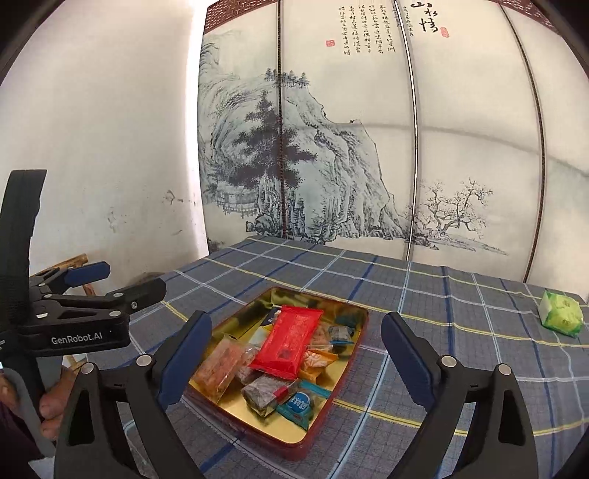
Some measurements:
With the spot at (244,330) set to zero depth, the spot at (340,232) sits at 49 cm.
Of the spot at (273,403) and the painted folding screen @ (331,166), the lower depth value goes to the spot at (273,403).
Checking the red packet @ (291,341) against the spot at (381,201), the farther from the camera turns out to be the spot at (381,201).
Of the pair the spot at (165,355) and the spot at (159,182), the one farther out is the spot at (159,182).
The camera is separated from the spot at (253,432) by 15 cm.
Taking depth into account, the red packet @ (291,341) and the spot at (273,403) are 8 cm apart.
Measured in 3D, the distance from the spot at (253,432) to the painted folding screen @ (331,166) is 79 cm.
